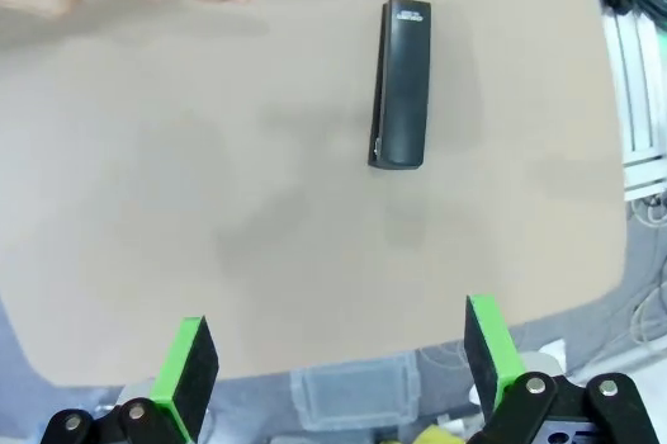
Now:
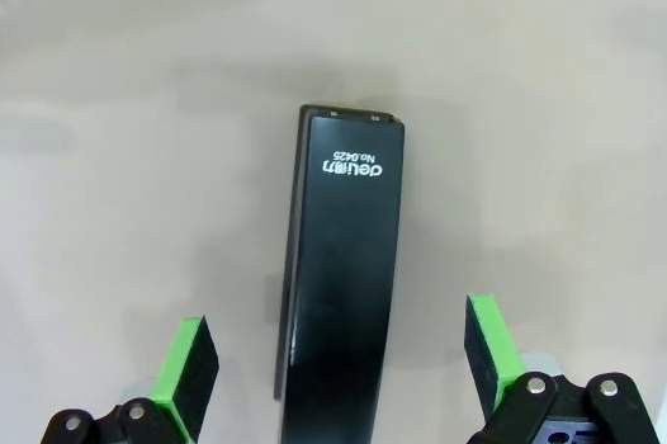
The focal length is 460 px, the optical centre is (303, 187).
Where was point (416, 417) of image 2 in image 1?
[452, 192]
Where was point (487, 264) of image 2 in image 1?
[482, 90]
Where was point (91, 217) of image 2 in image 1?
[271, 62]
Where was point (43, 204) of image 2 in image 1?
[241, 56]
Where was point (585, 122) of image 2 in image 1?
[528, 17]
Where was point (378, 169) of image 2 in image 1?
[420, 18]
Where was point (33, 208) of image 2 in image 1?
[234, 59]
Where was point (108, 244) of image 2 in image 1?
[279, 76]
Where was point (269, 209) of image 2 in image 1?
[368, 56]
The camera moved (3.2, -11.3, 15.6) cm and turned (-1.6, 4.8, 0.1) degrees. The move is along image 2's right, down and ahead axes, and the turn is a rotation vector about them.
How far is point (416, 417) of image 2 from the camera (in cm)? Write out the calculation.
Same point in image 1: (452, 192)
Lens distortion: too large to triangulate
Depth by eye: about 19.1 cm
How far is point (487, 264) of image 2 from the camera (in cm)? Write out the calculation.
Same point in image 1: (482, 90)
Lens distortion: too large to triangulate
Depth by eye: about 17.4 cm
